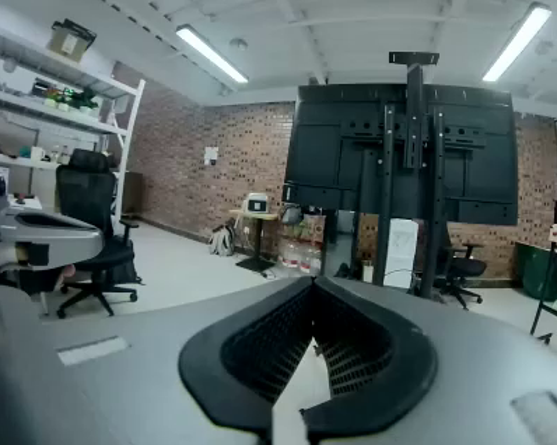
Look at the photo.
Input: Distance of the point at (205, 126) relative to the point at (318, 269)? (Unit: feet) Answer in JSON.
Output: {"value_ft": 10.3}
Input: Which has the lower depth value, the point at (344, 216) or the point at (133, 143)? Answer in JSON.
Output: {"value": "point at (344, 216)"}
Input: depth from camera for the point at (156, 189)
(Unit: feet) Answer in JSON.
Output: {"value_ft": 13.8}
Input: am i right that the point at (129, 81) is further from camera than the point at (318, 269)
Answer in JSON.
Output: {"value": true}
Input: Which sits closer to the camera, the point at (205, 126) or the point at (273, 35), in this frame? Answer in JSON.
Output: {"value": "point at (273, 35)"}
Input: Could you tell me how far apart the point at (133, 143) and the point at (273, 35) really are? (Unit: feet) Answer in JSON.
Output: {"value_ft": 14.7}
